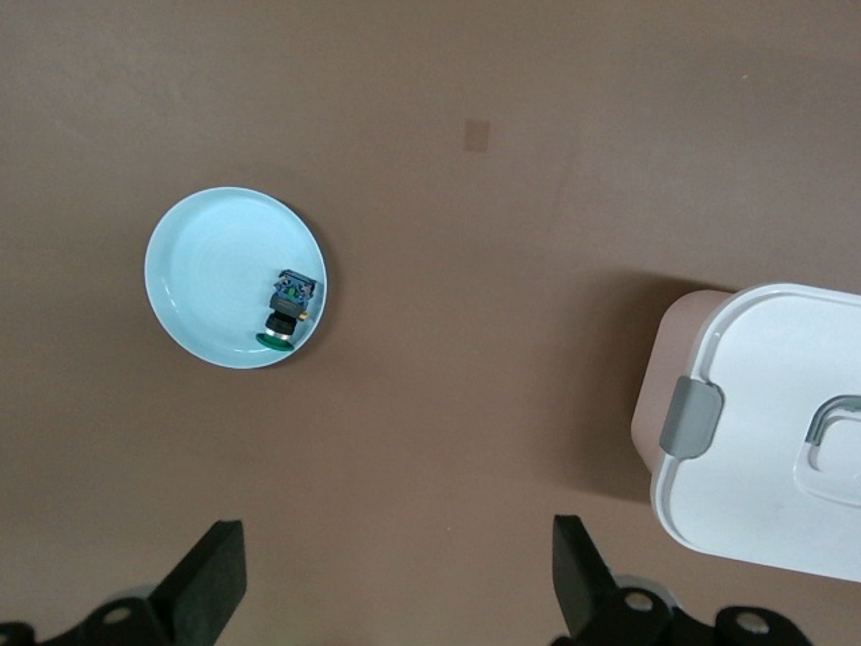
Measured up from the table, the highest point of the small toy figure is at 3.1cm.
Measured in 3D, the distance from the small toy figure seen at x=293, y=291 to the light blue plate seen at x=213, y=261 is 9.7cm.
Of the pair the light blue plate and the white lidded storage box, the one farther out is the light blue plate.
